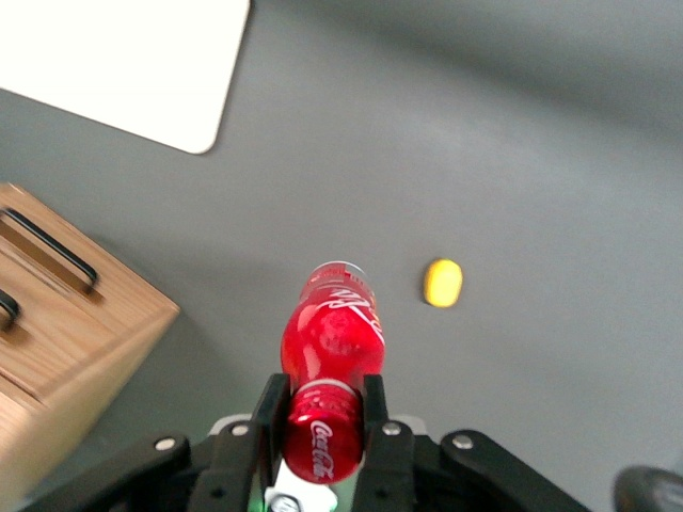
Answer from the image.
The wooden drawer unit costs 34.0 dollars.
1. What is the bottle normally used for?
Holding a drink
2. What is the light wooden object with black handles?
It is a wooden drawer unit.
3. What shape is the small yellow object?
The yellow object is a rounded oval.
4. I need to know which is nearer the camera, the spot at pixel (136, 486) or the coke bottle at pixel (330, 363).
the spot at pixel (136, 486)
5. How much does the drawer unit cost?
34.0 dollars
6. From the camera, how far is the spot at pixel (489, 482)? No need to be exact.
87 millimeters
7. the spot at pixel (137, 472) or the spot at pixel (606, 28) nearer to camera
the spot at pixel (137, 472)
